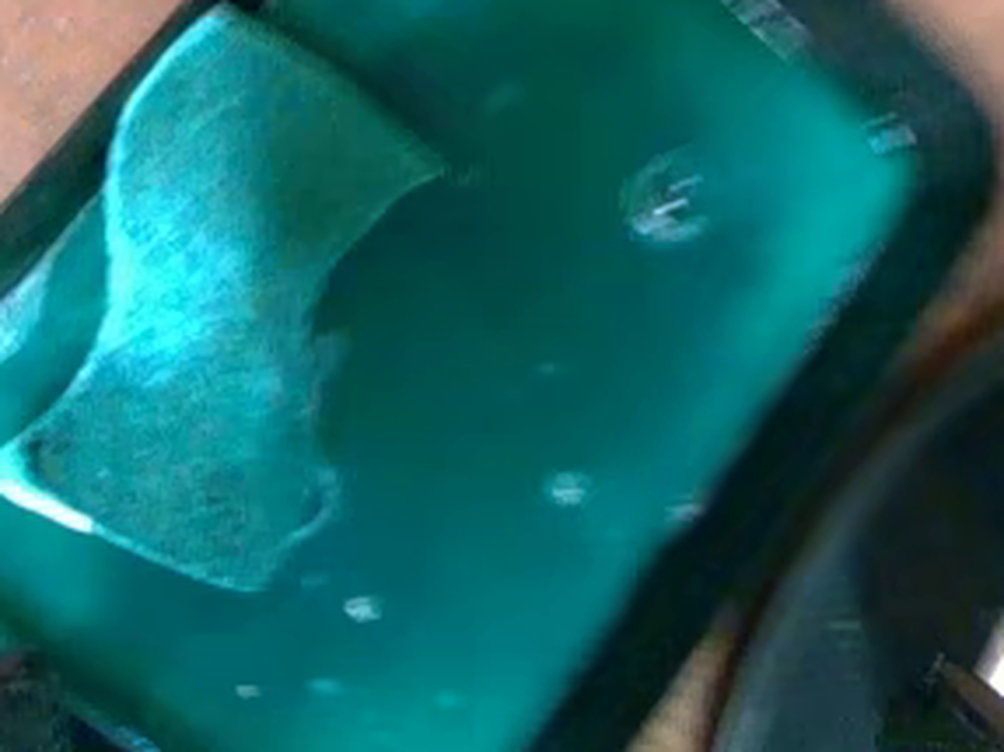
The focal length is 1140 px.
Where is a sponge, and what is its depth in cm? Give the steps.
Location: (264, 169)
Opposite edges: (133, 552), (319, 62)
Apparent span = √((319 − 133)² + (552 − 62)²) = 524 px
Actual span ≈ 12.1 cm
Depth = focal length × actual span / apparent span = 1140 × 12.1 / 524 = 26.3 cm
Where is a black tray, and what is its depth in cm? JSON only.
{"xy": [862, 43], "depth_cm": 30.5}
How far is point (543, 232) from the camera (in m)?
0.302
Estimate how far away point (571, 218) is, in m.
0.304
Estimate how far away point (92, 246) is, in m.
0.270
